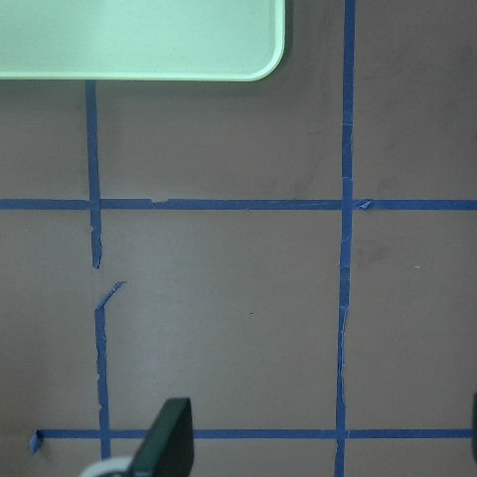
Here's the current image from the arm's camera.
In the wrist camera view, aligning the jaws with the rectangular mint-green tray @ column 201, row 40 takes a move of 4 in left and 8 in up.
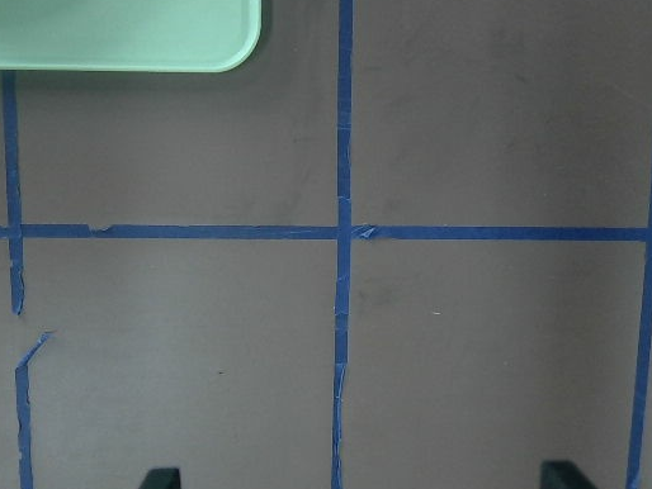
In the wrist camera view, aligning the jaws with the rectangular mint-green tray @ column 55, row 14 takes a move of 8 in left and 8 in up.
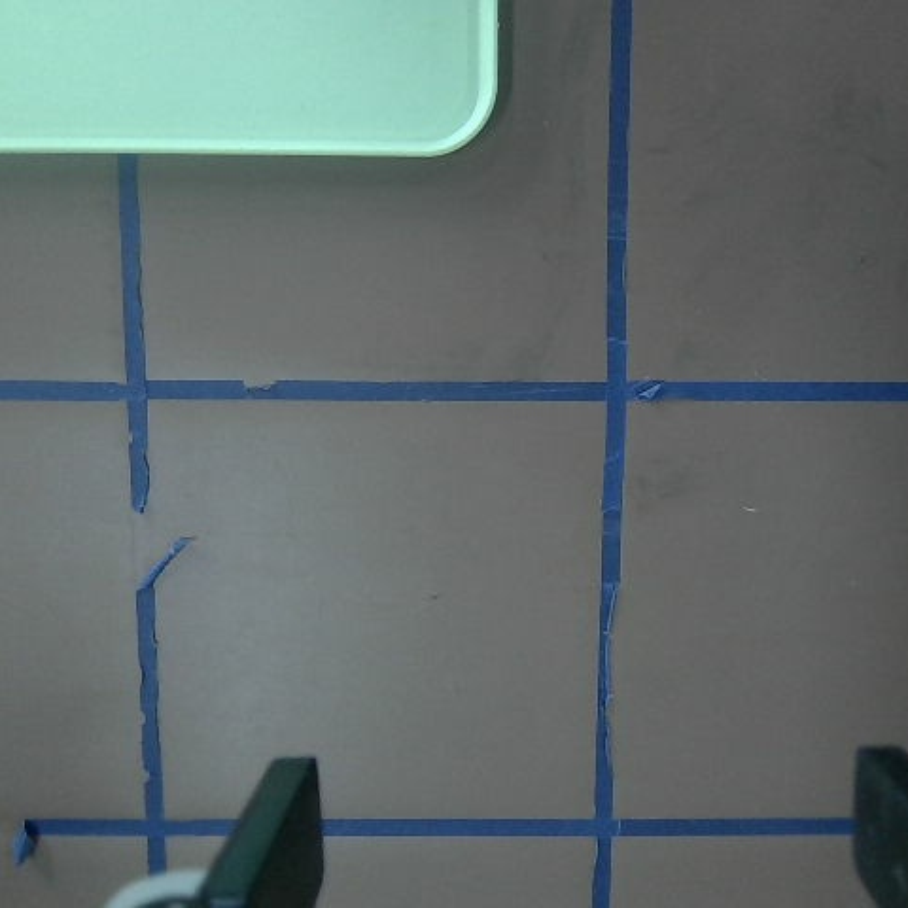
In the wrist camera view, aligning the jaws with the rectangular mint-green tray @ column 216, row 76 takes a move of 6 in left and 8 in up.
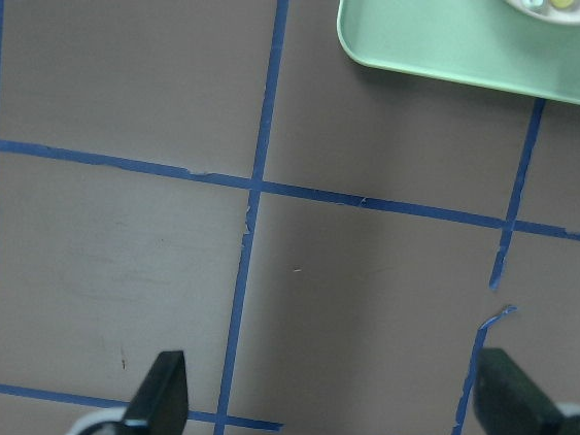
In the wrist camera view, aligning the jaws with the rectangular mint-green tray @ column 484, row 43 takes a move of 6 in right and 6 in up.
